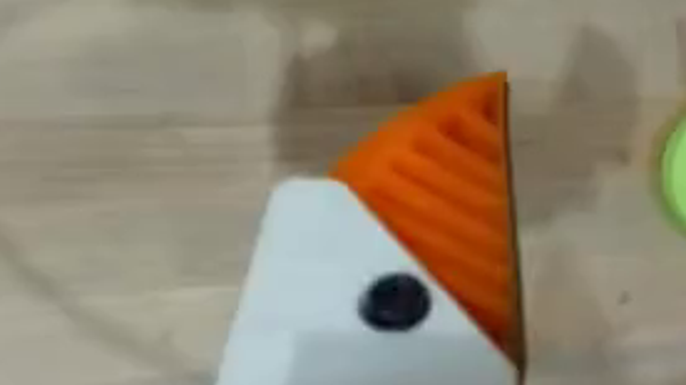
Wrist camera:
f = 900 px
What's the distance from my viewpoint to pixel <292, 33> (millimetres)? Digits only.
486

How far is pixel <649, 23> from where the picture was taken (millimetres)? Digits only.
499

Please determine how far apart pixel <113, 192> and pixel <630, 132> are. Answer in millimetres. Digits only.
282

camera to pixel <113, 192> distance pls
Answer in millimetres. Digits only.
491

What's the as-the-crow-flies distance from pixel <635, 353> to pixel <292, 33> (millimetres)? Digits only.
271

